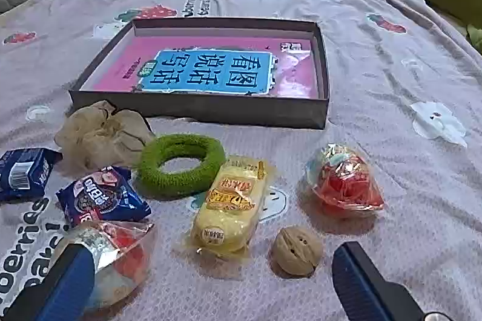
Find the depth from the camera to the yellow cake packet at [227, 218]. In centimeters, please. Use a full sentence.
The camera is separated from the yellow cake packet at [227, 218] by 24.7 centimeters.
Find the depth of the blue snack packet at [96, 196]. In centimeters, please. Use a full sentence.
The camera is separated from the blue snack packet at [96, 196] by 28.2 centimeters.
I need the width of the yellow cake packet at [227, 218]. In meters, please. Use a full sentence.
The real width of the yellow cake packet at [227, 218] is roughly 0.041 meters.
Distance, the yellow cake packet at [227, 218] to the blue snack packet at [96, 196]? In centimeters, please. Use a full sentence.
In the real scene, the yellow cake packet at [227, 218] and the blue snack packet at [96, 196] are separated by 10.8 centimeters, point to point.
